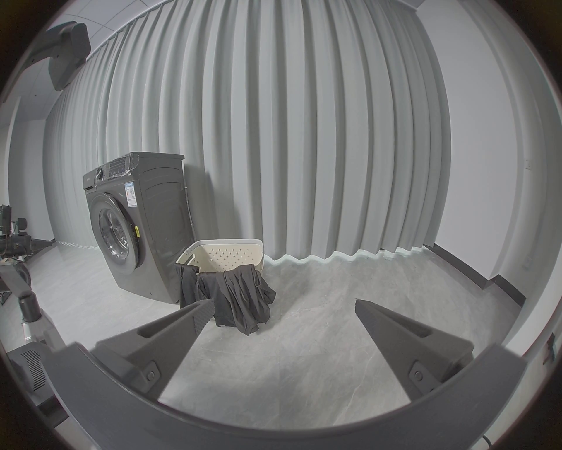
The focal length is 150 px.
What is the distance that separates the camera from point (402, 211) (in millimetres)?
1078

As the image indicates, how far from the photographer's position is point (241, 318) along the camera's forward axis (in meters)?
0.565

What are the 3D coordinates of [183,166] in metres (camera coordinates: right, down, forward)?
(-0.687, -0.412, 0.925)

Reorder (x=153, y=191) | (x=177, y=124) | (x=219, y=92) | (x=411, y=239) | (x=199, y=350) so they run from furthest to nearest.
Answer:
(x=411, y=239) > (x=177, y=124) > (x=219, y=92) > (x=153, y=191) > (x=199, y=350)

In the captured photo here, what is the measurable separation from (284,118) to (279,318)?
48.12 inches

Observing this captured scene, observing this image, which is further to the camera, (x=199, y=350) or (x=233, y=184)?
(x=233, y=184)

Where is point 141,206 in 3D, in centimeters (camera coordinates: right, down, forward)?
(-63.3, -8.5, 53.8)

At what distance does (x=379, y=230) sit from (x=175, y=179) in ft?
5.003

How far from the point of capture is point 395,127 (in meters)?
0.878

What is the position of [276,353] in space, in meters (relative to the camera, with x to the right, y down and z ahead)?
(-0.019, 0.547, 0.528)

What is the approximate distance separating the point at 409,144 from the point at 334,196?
2.577 ft

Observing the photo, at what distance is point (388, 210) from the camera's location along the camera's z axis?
3.586 ft

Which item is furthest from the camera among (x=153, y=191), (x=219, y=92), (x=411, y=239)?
(x=411, y=239)

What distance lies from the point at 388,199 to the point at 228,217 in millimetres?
1255

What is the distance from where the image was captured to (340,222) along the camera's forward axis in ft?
3.865

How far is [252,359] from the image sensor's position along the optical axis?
49.9 centimetres

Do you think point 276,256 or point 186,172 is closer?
point 186,172

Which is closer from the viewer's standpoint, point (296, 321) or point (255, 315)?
point (255, 315)

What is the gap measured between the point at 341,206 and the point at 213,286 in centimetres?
101.3

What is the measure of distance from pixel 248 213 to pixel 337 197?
647mm

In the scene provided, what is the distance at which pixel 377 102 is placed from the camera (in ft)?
2.706

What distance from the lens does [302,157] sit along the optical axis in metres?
0.952

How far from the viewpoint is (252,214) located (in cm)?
108.6
